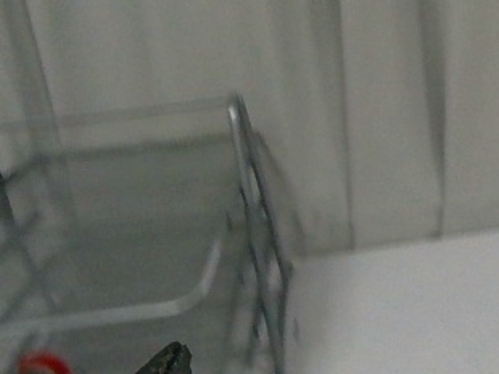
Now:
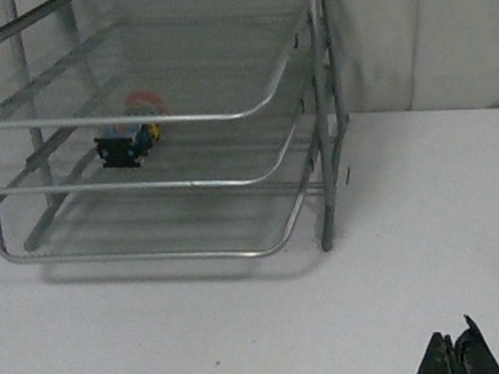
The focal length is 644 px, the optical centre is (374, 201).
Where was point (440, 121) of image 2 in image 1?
[382, 259]
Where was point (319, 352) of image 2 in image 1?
out of view
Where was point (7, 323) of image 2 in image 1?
out of view
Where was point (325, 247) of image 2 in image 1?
out of view
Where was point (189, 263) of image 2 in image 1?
out of view
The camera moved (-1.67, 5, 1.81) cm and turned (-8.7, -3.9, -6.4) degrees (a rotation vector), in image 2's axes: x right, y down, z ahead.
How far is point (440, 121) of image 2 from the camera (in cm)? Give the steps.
Match in image 1: (382, 259)
Lens distortion: small
With the camera's turn undone = (382, 259) rotated by (8.7, 3.9, 6.4) degrees = (425, 164)
Parallax in y = 164 - 121 = 43 px
Pixels from centre = 164 - 201 = -37 px
Depth = (focal length × move down - pixels from centre × move ahead) / parallax = (644 × 5 - (-37) × 1.81) / 43 = (3220 - (-66.97)) / 43 = 3286.97 / 43 = 76.4 cm
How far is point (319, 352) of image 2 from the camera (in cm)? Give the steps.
Match in image 1: out of view, so can't triangulate
Depth ≈ 46.1 cm
